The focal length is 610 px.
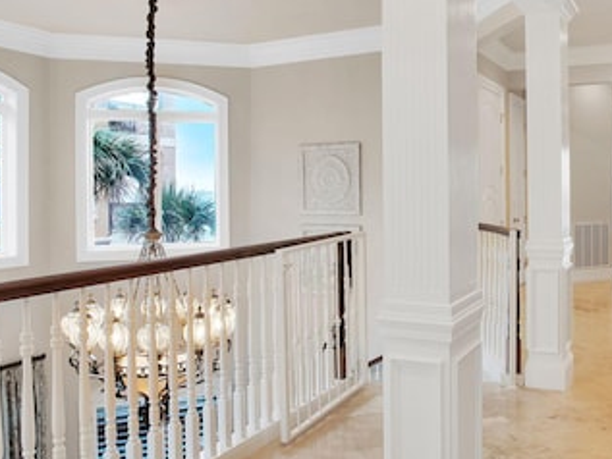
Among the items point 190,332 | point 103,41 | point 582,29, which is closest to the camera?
point 190,332

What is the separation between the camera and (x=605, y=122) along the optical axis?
23.2ft

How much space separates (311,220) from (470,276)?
441 cm

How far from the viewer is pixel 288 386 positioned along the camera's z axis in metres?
3.15

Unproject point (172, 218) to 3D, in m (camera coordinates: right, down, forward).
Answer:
(-1.37, -0.14, 6.82)

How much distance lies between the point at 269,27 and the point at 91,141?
2.14 metres

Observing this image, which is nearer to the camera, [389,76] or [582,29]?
[389,76]

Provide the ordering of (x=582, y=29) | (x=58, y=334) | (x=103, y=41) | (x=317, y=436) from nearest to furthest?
(x=58, y=334) < (x=317, y=436) < (x=582, y=29) < (x=103, y=41)

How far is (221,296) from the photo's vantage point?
2758 mm

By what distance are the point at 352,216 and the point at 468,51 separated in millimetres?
4142

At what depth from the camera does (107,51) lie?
628 centimetres

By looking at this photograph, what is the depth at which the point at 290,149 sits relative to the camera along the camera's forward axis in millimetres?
6470

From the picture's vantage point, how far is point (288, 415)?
3138 millimetres

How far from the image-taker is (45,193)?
20.8ft

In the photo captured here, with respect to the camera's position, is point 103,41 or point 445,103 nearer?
point 445,103

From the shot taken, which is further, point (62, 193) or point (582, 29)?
point (62, 193)

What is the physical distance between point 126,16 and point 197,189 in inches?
78.5

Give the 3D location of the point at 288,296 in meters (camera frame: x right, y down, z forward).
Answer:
(-0.07, 0.33, 3.15)

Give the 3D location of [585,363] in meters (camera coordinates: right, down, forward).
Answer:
(1.95, 0.94, 4.07)

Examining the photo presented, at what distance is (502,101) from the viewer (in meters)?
6.60

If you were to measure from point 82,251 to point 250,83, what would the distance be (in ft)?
7.80

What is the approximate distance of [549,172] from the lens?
3.61 meters

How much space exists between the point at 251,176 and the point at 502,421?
4.26 m
